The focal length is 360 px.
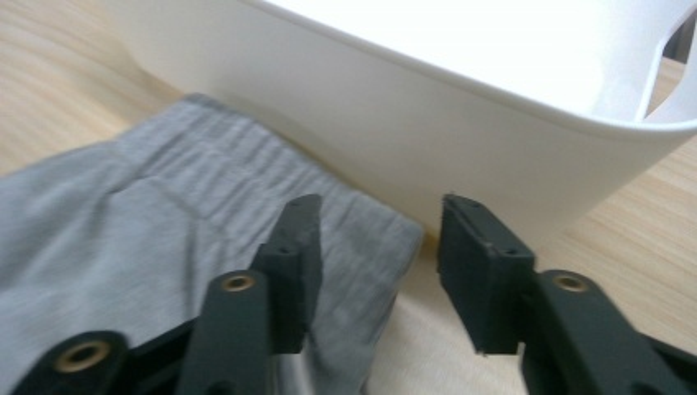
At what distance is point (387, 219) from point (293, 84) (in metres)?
0.062

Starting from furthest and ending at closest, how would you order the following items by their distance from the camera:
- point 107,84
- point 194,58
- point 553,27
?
point 553,27
point 107,84
point 194,58

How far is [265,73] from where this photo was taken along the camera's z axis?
0.130m

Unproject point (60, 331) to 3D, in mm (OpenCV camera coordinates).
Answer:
(-89, 41, 110)

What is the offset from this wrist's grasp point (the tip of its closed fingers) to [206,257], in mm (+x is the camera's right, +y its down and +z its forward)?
(-57, 12, 9)

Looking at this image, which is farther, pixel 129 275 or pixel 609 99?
pixel 609 99

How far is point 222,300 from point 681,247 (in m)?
0.215

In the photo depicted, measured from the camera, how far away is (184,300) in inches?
4.08

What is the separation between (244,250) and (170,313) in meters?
0.027

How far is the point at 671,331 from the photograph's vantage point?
149 millimetres

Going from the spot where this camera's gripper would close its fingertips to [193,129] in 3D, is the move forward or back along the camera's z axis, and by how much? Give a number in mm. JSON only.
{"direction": "forward", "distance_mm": 31}

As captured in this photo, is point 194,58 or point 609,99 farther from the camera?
point 609,99

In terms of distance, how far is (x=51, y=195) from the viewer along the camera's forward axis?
0.420ft

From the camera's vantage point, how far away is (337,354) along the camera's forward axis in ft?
0.315

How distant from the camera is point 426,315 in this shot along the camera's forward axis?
14.7 centimetres

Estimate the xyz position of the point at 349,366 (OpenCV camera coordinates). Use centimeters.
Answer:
(0.1, 4.7, 10.0)

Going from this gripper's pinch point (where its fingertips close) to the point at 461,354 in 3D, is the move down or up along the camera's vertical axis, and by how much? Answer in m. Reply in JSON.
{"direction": "down", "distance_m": 0.053}

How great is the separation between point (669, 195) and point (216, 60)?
0.782 ft

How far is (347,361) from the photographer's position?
0.101 meters

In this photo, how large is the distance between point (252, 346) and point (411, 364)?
102mm

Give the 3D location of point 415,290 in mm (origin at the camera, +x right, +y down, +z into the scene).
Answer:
(29, 39, 152)

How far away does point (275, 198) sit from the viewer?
123 millimetres

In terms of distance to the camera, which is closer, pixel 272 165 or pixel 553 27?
pixel 272 165

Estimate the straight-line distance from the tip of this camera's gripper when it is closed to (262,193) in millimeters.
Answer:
45

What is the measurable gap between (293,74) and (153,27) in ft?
0.285

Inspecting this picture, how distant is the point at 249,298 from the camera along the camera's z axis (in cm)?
6.2

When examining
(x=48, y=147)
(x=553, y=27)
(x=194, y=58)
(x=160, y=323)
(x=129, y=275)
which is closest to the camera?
(x=160, y=323)
